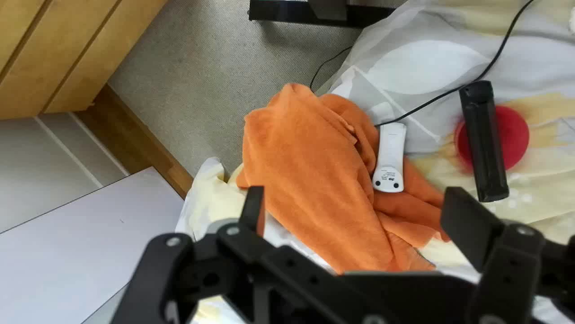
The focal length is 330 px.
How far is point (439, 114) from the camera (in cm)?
60.4
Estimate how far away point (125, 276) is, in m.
1.133
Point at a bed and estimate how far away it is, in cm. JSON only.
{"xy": [431, 67], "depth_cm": 58.8}
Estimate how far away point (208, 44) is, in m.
1.395
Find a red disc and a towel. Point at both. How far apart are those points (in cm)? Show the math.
Red disc: at (514, 137), depth ~ 56.4 cm
Towel: at (309, 171), depth ~ 60.6 cm
Offset in the image plane ~ 35.3 cm
Depth offset = 60.6 - 56.4 = 4.2 cm
Straight-line distance = sqrt(offset in the image plane**2 + depth offset**2) = sqrt(35.3**2 + 4.2**2) = 35.5 cm
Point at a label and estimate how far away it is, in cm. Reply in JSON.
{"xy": [388, 175], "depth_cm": 61.6}
